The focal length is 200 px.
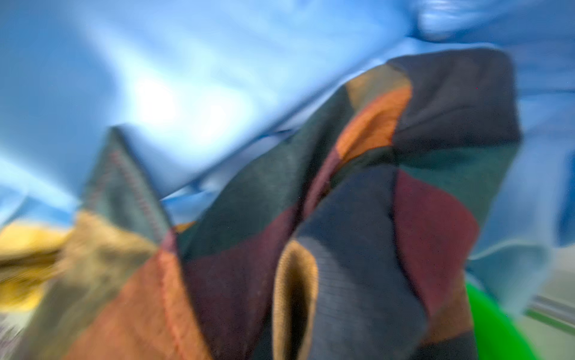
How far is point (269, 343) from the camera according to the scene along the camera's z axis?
61 mm

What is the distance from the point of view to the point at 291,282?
72mm

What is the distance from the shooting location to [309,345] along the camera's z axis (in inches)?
2.21

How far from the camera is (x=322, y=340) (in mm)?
54

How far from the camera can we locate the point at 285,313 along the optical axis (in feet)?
0.223
